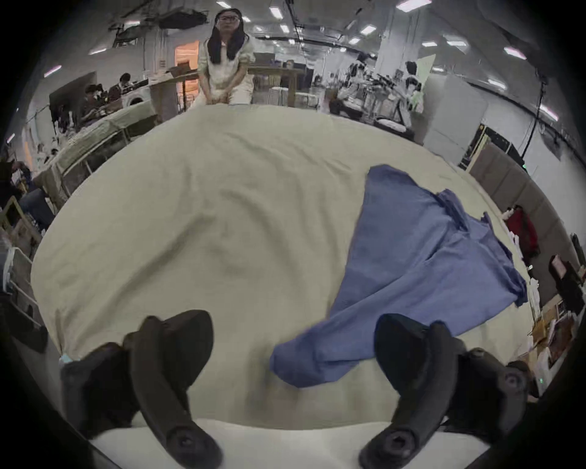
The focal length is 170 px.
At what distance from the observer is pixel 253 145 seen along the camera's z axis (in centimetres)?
37.9

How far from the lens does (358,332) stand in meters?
0.140

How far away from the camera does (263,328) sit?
0.466 ft

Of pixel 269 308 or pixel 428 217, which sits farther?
pixel 428 217

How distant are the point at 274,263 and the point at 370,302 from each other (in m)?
0.111

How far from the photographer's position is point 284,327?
146 millimetres

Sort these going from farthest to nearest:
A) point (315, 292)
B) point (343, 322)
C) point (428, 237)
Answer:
point (428, 237) → point (315, 292) → point (343, 322)

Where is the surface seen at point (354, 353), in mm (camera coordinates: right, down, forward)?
(54, 105, 125)

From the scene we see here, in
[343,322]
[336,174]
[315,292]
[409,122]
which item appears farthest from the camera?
[409,122]

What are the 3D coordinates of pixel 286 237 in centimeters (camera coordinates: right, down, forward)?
(-0.9, 0.3, 21.4)

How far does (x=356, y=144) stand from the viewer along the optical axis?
501 mm

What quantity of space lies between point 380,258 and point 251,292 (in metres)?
0.161

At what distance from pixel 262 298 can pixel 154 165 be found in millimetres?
391

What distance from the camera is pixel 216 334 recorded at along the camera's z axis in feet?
0.429

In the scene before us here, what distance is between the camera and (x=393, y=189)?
325 mm

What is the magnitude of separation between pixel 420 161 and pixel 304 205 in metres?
0.651

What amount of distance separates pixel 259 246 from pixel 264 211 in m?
0.058

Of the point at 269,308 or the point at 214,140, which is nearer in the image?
the point at 269,308

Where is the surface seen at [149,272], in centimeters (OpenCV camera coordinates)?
(-16.6, 4.4, 15.2)

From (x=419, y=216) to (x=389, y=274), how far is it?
0.601ft

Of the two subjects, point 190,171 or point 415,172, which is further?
point 415,172

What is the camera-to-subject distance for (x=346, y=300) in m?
0.164

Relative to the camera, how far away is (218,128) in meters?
0.464
